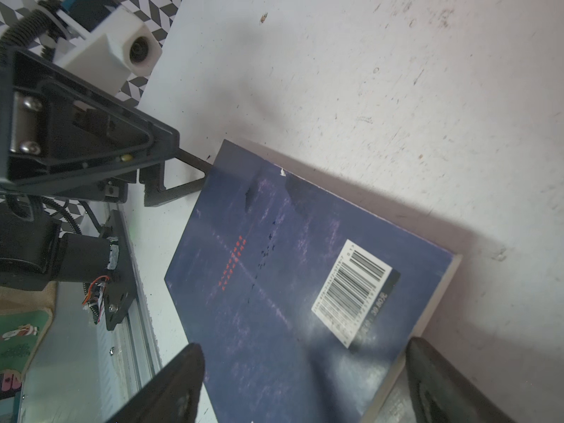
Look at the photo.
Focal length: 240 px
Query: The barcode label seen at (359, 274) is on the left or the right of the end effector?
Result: right
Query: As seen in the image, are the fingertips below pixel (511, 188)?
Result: yes
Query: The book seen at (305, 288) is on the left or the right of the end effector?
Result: right
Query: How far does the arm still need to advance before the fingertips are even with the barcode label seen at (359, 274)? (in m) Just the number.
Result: 0.024
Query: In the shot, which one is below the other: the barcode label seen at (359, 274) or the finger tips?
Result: the finger tips
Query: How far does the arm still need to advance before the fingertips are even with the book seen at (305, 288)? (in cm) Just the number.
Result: 3.4
